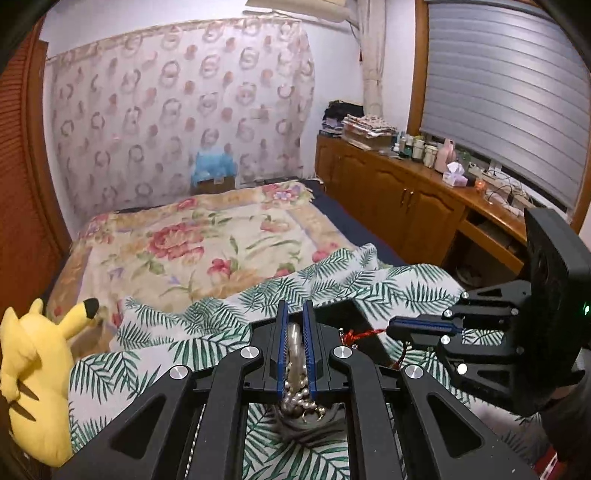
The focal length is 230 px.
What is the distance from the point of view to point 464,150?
48.08 inches

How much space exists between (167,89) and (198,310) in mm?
1707

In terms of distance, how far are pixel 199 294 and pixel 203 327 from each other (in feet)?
0.47

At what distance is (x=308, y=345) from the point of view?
85 millimetres

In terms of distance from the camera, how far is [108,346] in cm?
43.7

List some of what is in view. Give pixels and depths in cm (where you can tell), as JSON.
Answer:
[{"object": "floral blanket", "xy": [206, 242], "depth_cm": 92.4}, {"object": "wooden counter", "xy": [427, 197], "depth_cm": 118.8}, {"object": "pearl necklace", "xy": [294, 340]}, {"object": "yellow plush toy", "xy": [38, 373]}]

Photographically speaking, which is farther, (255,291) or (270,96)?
(270,96)

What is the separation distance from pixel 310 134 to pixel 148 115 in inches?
58.22

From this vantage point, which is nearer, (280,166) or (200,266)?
(200,266)

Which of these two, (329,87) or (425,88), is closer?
(425,88)

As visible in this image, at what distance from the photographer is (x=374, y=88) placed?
5.336 ft

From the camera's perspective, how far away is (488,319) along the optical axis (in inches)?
4.93

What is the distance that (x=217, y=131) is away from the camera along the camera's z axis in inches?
66.97

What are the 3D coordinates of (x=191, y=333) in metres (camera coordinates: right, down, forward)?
(-0.259, 0.228, 0.495)

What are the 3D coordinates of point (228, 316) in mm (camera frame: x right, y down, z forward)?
(-181, 206, 582)

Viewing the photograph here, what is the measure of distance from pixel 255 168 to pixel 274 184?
65.6 centimetres

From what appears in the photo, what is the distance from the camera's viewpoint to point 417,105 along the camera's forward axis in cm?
144.6

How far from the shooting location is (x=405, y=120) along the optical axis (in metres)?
1.59
